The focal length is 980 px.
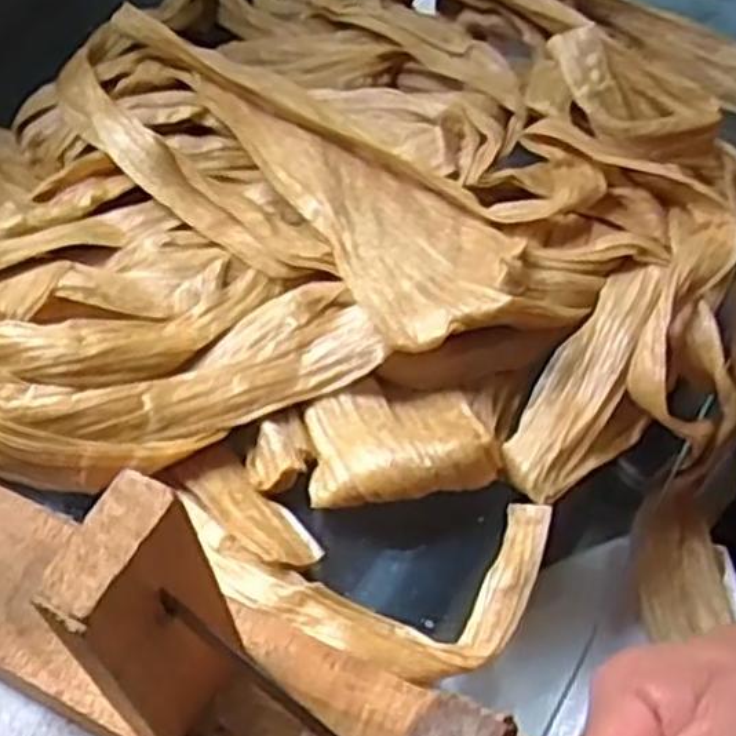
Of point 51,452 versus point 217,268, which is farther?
point 217,268

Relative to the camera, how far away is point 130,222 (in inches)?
18.26

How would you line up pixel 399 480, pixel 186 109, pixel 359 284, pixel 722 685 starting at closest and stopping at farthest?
pixel 722 685
pixel 399 480
pixel 359 284
pixel 186 109

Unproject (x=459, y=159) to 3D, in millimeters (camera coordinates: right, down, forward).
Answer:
(43, -99, 470)

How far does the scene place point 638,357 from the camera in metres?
0.401

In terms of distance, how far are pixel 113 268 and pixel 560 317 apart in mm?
199

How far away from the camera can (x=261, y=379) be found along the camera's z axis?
40.4 cm

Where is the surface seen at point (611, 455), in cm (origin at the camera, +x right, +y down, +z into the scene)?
(9.9, 3.6, 40.8)

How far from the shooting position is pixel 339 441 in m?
0.391

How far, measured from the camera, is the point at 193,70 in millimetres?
497

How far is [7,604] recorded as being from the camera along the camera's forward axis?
349 mm

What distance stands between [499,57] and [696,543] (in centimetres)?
28.4

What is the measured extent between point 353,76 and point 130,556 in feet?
1.214

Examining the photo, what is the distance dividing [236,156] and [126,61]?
99mm

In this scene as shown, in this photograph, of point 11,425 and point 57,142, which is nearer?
point 11,425

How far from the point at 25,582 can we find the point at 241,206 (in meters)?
0.193

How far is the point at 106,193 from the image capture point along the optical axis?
0.470 m

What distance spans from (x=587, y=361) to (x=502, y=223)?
74mm

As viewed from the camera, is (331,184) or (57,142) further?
(57,142)

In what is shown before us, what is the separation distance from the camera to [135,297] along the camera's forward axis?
428mm

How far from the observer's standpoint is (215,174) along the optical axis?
1.629ft

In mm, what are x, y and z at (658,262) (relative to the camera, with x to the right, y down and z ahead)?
(120, -44, 417)

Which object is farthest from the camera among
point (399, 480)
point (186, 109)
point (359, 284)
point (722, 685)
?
point (186, 109)
